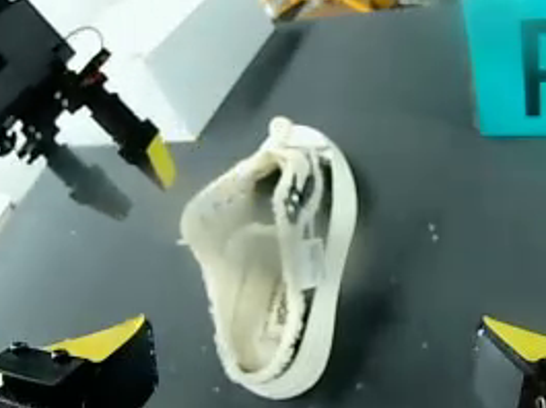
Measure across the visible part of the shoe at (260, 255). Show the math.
True span ≈ 13.1 cm
Edges: (180, 239), (345, 272)
Apparent span = sqrt((345 - 180)^2 + (272 - 239)^2) = 168 px
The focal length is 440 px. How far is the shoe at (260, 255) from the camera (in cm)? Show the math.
Depth = focal length * true span / apparent span = 440 * 13.1 / 168 = 34.3 cm
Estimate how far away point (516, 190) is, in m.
0.355
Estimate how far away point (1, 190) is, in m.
1.286
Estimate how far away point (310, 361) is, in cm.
28.2
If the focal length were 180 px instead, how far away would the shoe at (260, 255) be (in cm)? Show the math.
Depth = focal length * true span / apparent span = 180 * 13.1 / 168 = 14.0 cm
